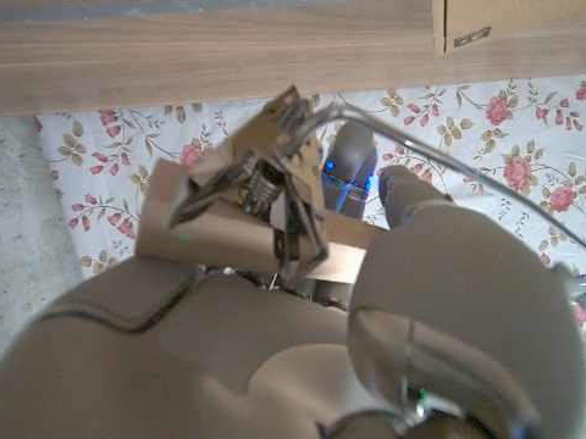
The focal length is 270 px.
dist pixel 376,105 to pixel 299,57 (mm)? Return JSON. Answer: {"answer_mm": 223}
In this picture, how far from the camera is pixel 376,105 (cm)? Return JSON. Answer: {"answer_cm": 51.3}
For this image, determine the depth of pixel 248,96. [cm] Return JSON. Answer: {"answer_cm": 47.5}
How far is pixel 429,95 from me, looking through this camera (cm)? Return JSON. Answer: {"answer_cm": 51.3}
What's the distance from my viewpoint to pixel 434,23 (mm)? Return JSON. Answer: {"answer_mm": 160}
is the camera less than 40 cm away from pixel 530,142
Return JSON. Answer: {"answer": false}
